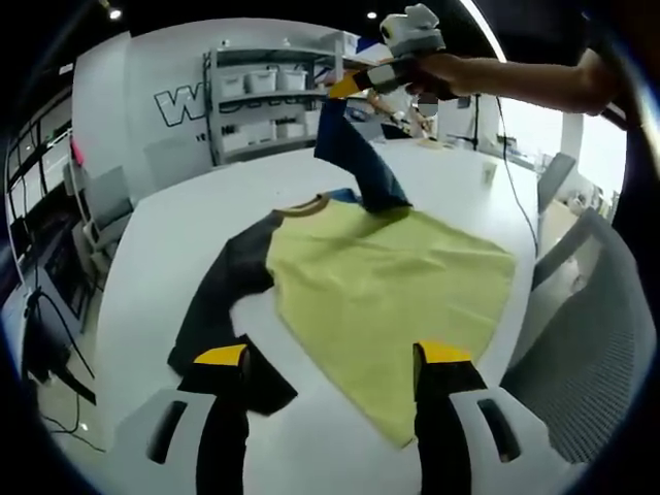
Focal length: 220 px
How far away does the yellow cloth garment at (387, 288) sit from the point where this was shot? 26.5 cm
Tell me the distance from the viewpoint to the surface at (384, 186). 36.8 cm
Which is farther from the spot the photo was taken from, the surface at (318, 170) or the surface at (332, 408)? the surface at (318, 170)
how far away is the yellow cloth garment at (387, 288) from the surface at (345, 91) 25.6 cm
